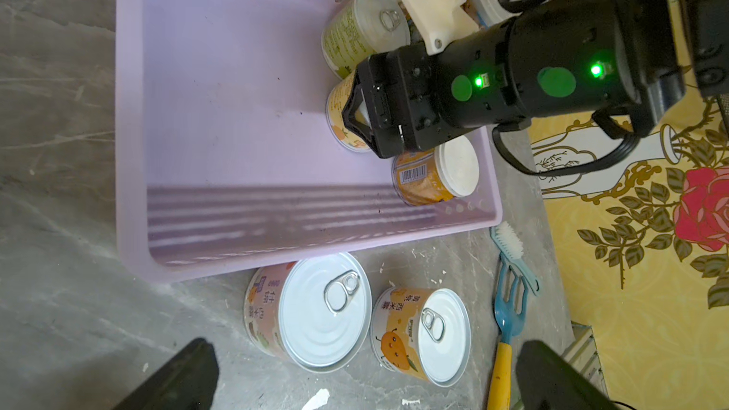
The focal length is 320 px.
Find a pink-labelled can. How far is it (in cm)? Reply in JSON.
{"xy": [307, 311], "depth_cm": 21.1}
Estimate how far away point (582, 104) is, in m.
0.152
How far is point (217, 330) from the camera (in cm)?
22.7
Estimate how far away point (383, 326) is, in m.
0.299
